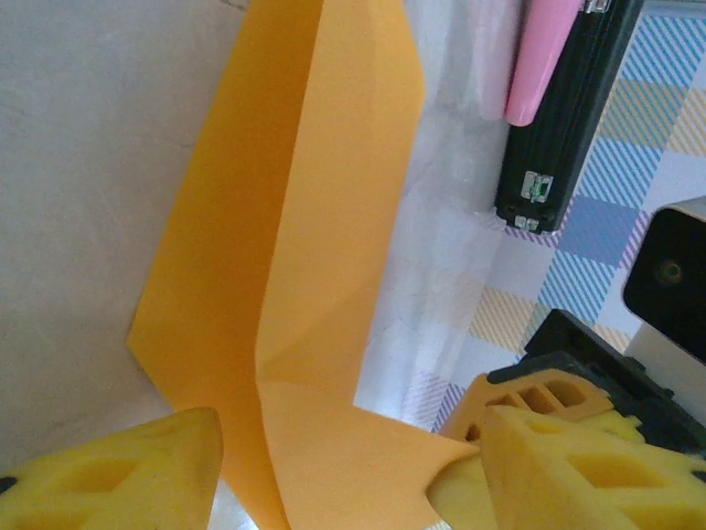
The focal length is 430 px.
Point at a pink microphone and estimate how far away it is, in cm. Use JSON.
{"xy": [553, 17], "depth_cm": 26.3}
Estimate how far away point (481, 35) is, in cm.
22.3
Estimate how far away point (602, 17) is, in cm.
28.5
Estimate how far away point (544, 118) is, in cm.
35.5
